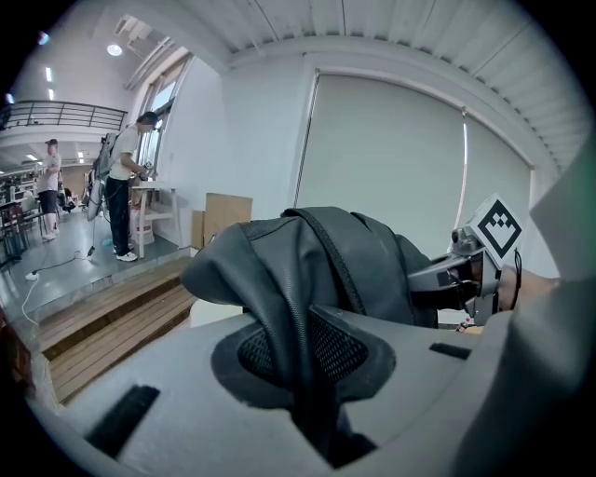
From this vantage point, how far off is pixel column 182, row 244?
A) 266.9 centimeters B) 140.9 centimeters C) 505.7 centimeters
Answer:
B
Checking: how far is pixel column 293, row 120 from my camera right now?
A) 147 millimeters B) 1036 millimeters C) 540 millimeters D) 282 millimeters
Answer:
B
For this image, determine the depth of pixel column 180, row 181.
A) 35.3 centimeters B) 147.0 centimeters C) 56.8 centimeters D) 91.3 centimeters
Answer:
B
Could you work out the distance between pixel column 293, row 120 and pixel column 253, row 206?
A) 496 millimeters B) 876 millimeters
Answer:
B
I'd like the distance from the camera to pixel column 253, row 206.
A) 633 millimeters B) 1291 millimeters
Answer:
B
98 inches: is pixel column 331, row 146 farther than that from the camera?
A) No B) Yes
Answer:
A
